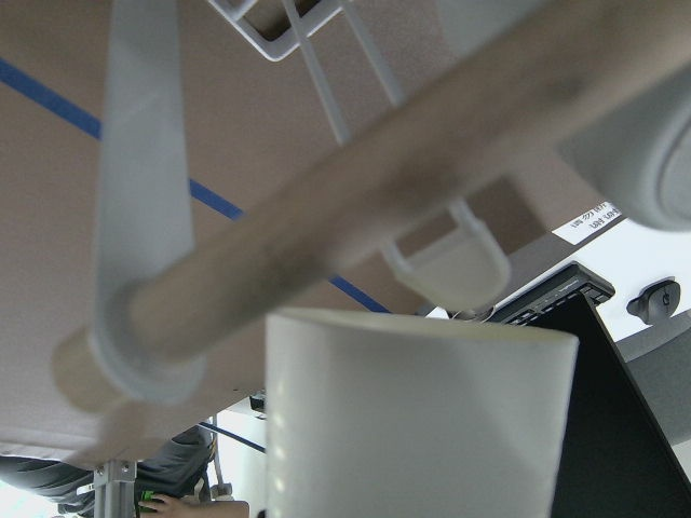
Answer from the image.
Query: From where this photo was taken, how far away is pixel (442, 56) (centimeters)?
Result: 24.9 centimeters
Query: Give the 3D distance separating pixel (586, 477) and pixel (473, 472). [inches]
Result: 13.7 inches
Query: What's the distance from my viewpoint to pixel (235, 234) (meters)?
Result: 0.064 meters
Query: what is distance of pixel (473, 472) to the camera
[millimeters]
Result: 95 millimeters
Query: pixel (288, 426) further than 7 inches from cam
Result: no
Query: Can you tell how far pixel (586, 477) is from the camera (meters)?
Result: 0.380 meters
